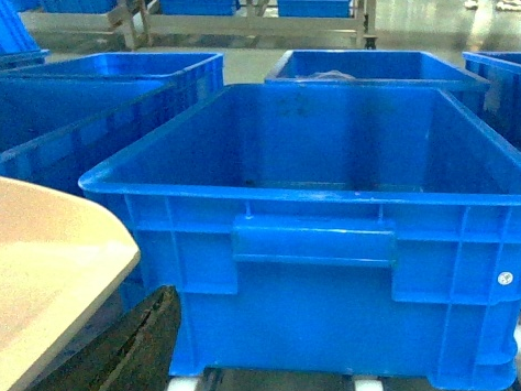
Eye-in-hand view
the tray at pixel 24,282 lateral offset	18.3cm left
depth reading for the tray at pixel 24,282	25.6cm
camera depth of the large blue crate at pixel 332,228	26.9cm
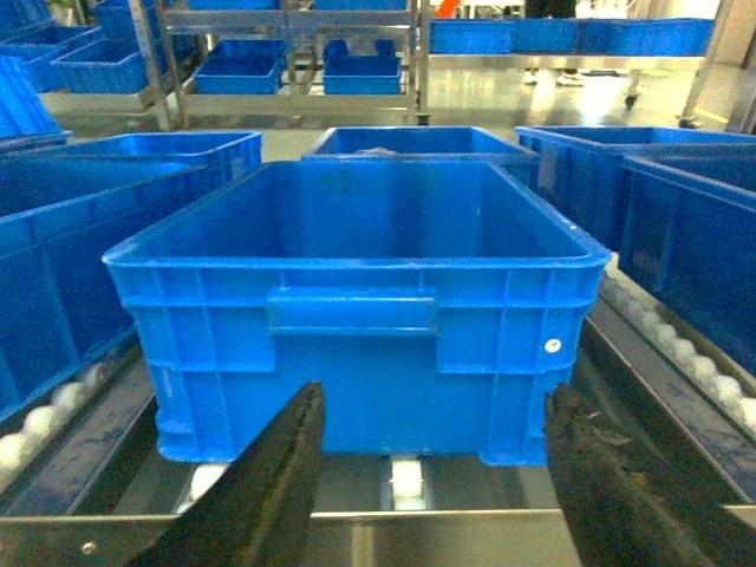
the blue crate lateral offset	3.0cm left
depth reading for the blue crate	28.1cm
